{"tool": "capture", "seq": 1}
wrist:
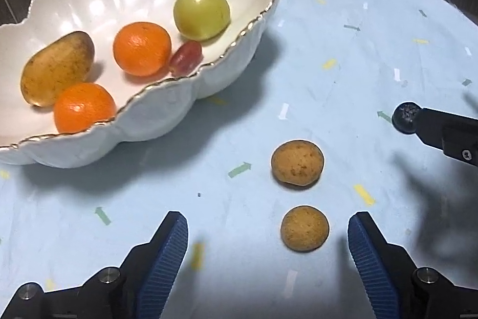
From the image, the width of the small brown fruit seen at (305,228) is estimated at 24 millimeters.
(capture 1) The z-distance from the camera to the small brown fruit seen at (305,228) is 133 millimeters.
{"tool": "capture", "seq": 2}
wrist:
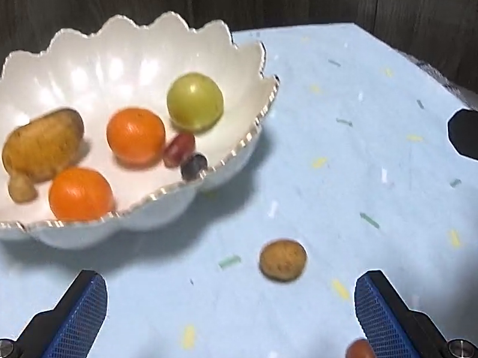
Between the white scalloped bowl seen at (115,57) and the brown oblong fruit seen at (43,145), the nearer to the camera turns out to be the brown oblong fruit.
